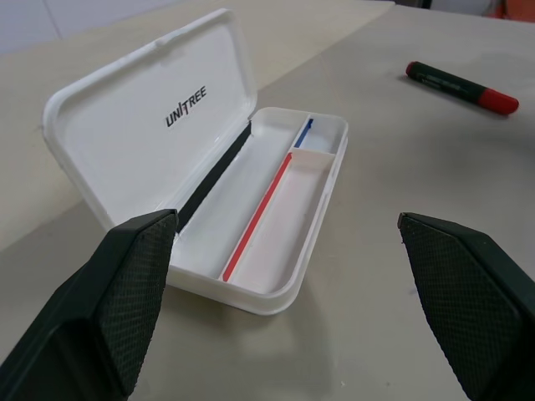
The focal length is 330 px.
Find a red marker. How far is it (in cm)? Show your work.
Position in the image: (496, 102)
Edges: (407, 67), (516, 109)
Size in the image = √((516 - 407)² + (109 - 67)²) = 117 px
Physical size ≈ 13.6 cm
Distance = focal length × physical size / size in the image = 330 × 13.6 / 117 = 38.4 cm
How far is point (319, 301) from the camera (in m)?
0.193
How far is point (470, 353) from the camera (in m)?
0.068
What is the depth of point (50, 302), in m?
0.059
